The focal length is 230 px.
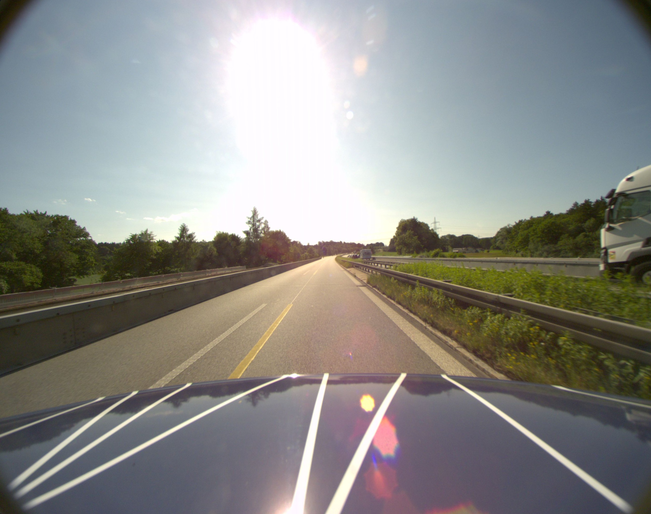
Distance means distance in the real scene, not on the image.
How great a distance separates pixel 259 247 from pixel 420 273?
39.9 meters

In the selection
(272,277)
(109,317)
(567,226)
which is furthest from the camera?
(567,226)

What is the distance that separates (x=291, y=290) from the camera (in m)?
11.2

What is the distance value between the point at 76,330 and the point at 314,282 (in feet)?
35.2

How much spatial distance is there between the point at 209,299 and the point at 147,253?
122 feet

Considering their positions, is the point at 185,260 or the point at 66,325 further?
the point at 185,260

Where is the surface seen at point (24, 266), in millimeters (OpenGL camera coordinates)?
(-58312, -1402, -44186)

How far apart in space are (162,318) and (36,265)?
215ft

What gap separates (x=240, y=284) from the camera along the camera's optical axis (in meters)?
12.0

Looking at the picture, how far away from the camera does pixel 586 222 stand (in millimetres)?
76803

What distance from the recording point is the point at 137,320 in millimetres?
5509

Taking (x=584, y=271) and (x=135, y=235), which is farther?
(x=135, y=235)

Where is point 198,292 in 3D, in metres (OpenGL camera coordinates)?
(-4.56, -1.18, -8.13)

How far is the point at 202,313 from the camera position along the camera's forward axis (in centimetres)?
698

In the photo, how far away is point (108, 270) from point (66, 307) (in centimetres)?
3387

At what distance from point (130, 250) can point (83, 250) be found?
47659 millimetres

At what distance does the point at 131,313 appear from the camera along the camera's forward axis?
17.6ft

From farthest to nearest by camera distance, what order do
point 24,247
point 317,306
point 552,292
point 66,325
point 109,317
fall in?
point 24,247, point 317,306, point 109,317, point 66,325, point 552,292

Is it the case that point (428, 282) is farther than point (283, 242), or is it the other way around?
point (283, 242)

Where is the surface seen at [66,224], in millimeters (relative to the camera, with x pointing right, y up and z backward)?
(-65826, 8897, -57737)

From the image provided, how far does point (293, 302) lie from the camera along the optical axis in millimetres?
8319

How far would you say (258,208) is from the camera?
44.1 m

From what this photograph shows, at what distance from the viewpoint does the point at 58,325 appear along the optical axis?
3899 mm
